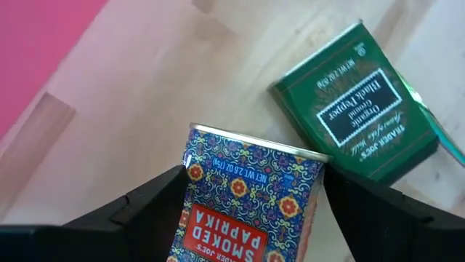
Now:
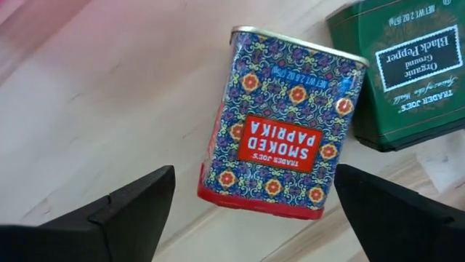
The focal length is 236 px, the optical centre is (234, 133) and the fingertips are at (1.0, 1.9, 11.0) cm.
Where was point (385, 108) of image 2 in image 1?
[346, 161]
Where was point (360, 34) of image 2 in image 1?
[296, 103]
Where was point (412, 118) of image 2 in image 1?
[376, 161]
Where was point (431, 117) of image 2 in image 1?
[395, 155]
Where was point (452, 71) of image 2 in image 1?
[395, 108]
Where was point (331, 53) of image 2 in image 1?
[265, 146]
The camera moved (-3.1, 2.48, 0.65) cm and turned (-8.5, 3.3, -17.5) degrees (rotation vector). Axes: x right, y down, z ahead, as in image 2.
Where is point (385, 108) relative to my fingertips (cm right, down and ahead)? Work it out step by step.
Same point in image 1: (346, 161)
Lens distortion: small
Corrected for the turn = (346, 161) rotated by (8.5, -3.3, 17.5) degrees = (321, 155)
Parallax in x = 321 - 385 = -64 px
Pixels from centre = 321 - 234 = 87 px
Depth = (focal length * move right - pixels from centre * move ahead) / parallax = (236 * (-3.1) - 87 * 0.65) / (-64) = (-731.6 - 56.55) / (-64) = -788.15 / (-64) = 12.3 cm
Right of the camera = (x - centre x) * depth / focal length = (385 - 234) * 12.3 / 236 = 7.9 cm
Down from the camera = (y - centre y) * depth / focal length = (108 - 133) * 12.3 / 236 = -1.3 cm
Offset = (right, down, depth) - fingertips = (7.9, -1.3, 12.3) - (1.0, 1.9, 11.0) = (6.9, -3.2, 1.3) cm
Would the fingertips close on that exact spot? no
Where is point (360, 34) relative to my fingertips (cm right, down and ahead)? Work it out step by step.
Same point in image 1: (296, 103)
Lens distortion: small
Corrected for the turn = (296, 103) rotated by (8.5, -3.3, 17.5) degrees = (295, 86)
Parallax in x = 295 - 360 = -65 px
Pixels from centre = 295 - 234 = 61 px
Depth = (focal length * move right - pixels from centre * move ahead) / parallax = (236 * (-3.1) - 61 * 0.65) / (-65) = (-731.6 - 39.65) / (-65) = -771.25 / (-65) = 11.9 cm
Right of the camera = (x - centre x) * depth / focal length = (360 - 234) * 11.9 / 236 = 6.4 cm
Down from the camera = (y - centre y) * depth / focal length = (34 - 133) * 11.9 / 236 = -5.0 cm
Offset = (right, down, depth) - fingertips = (6.4, -5.0, 11.9) - (1.0, 1.9, 11.0) = (5.4, -6.9, 0.9) cm
Would the fingertips close on that exact spot? no
